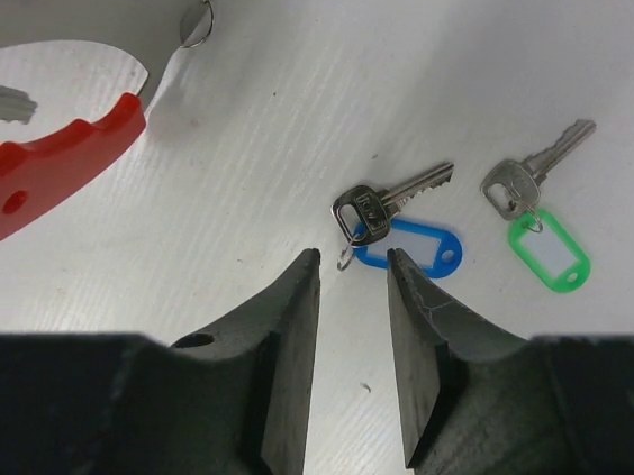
**From the wrist camera's view, which side of the blue tag at (447, 255) faces toward the gripper: right or left?
A. right B. left**
B.

**Would lifting the blue tag at (447, 255) straight up in the picture leave it on the left side of the image?
A. no B. yes**
A.

**If you stood in front of the camera, facing it, which way, right or left, would you turn your head to look straight at the green-tagged key at (545, 247)?
A. right B. left**
B.

**Were the photo reflected across its vertical midline, where would the green-tagged key at (545, 247) end up, right or left?
A. left B. right**
A.

